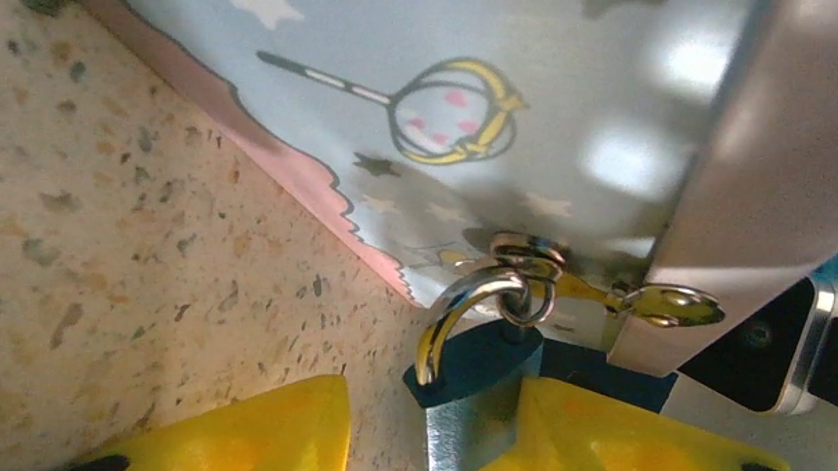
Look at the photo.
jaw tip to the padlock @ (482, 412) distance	9 millimeters.
